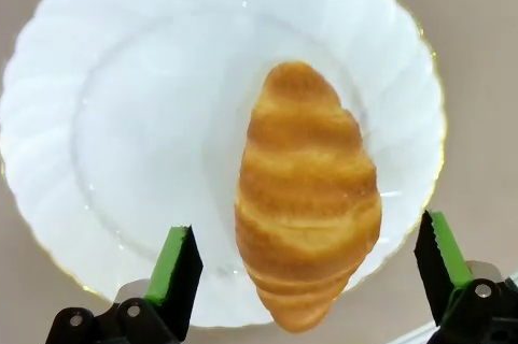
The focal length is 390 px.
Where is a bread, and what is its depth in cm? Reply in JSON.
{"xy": [308, 189], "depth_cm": 15.5}
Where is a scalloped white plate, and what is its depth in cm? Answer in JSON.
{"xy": [127, 76], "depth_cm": 16.4}
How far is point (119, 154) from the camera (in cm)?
17.8
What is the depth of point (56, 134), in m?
0.166
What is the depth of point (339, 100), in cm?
16.7
